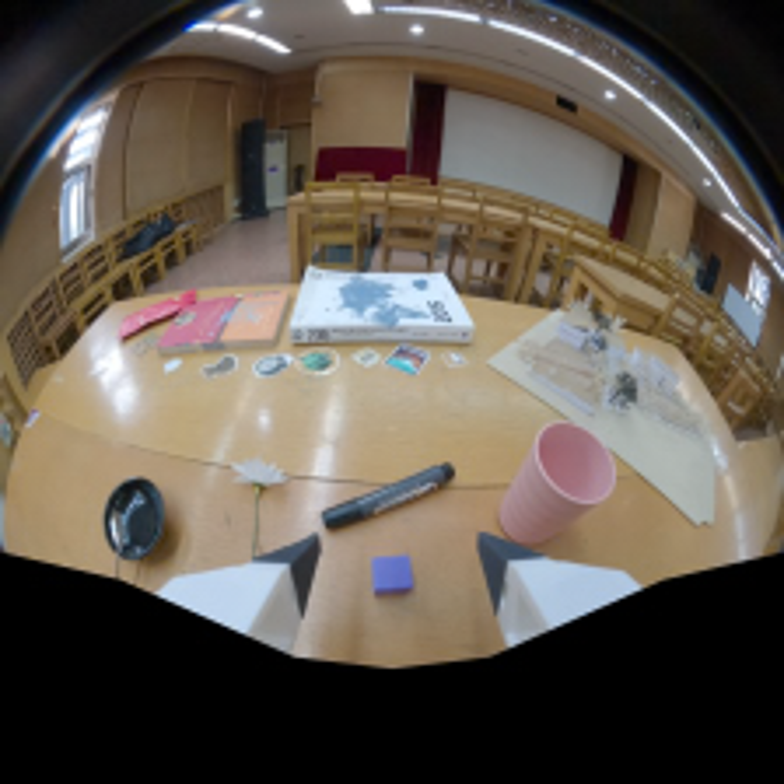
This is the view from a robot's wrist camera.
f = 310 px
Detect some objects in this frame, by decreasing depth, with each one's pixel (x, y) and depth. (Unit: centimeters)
wooden chair: [491, 246]; 216.9 cm
wooden chair: [330, 208]; 185.7 cm
white box: [330, 306]; 48.3 cm
orange book: [257, 320]; 46.9 cm
red book: [197, 327]; 44.7 cm
sticker: [407, 358]; 44.4 cm
sticker: [365, 358]; 43.6 cm
sticker: [316, 362]; 42.3 cm
sticker: [271, 365]; 41.1 cm
sticker: [225, 365]; 40.4 cm
black marker pen: [435, 477]; 27.9 cm
white flower: [264, 474]; 26.9 cm
pink cup: [565, 474]; 25.4 cm
purple block: [390, 572]; 20.6 cm

